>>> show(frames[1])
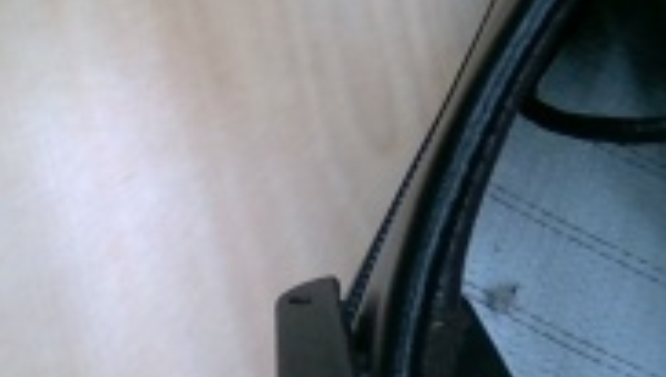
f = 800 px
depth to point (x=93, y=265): 186 millimetres
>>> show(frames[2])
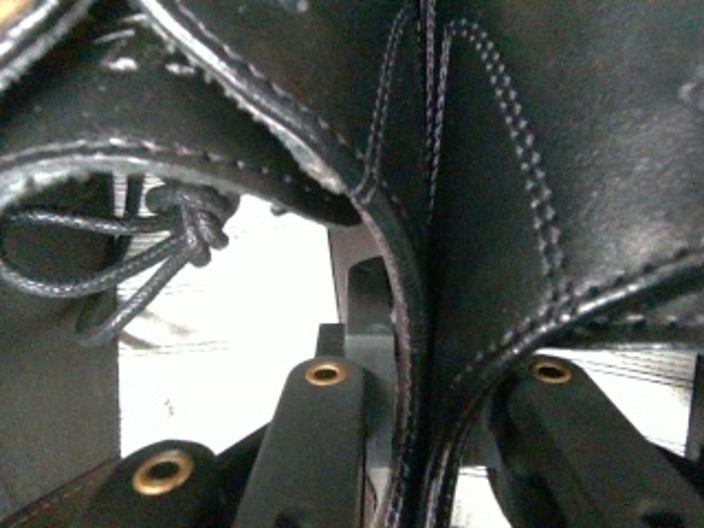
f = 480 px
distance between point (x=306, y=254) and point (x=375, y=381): 113 millimetres
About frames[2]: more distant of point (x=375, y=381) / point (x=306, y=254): point (x=306, y=254)
